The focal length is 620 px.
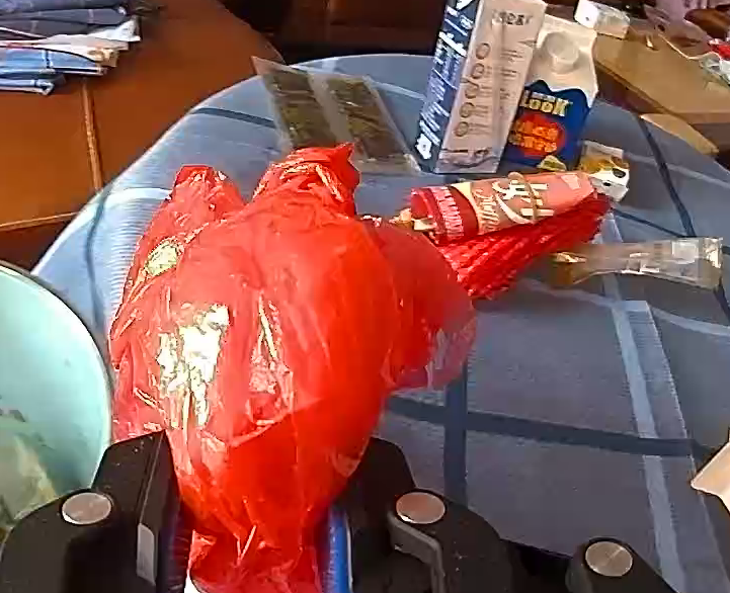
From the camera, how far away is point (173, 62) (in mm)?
918

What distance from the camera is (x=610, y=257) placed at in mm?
334

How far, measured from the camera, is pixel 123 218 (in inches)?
12.19

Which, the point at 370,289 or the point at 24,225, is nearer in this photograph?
the point at 370,289

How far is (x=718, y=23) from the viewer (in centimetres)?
255.5

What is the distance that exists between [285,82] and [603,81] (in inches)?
40.10

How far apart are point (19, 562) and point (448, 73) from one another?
383 mm

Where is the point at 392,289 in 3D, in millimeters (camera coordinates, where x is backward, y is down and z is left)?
(-92, -1, -4)

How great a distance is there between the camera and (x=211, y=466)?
0.078 metres

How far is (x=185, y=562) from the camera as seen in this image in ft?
0.272

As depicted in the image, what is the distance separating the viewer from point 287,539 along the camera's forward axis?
0.273 ft

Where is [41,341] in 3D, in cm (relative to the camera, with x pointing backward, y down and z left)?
(-28.4, 2.5, 16.1)

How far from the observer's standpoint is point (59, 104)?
0.795 metres

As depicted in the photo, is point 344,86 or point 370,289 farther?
point 344,86

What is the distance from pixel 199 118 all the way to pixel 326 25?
1693 mm

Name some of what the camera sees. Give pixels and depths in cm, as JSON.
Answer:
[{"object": "red plastic bag", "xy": [280, 372], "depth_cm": 8.1}]

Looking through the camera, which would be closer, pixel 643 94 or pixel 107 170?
pixel 107 170

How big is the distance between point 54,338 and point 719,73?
1931 mm
